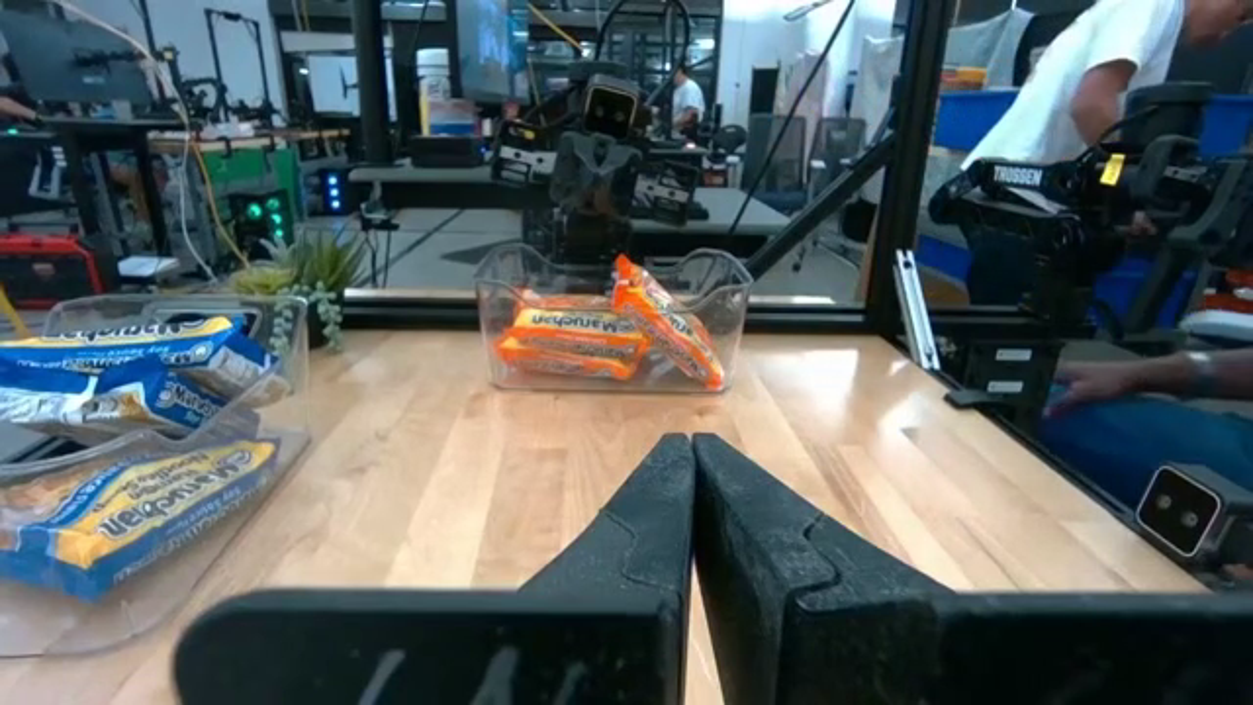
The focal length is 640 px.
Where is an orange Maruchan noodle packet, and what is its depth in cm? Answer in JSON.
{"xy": [672, 329], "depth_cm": 57.3}
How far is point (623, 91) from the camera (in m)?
0.566
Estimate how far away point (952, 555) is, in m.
0.376
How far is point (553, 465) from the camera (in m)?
0.461
